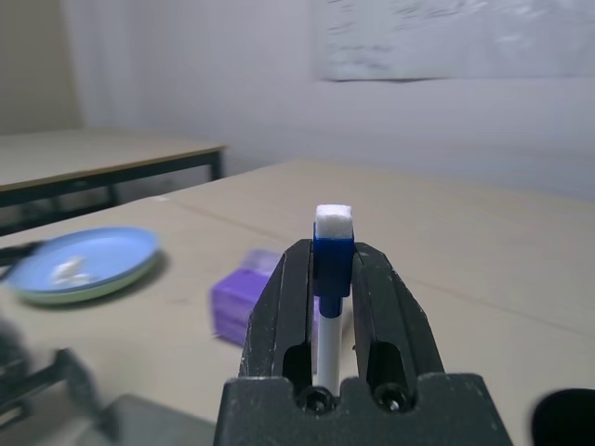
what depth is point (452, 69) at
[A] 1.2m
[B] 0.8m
A

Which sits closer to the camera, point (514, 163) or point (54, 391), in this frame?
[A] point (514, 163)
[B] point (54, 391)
B

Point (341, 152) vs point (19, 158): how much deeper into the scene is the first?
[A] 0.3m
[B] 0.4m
A

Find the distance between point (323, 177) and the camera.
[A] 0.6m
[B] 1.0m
B

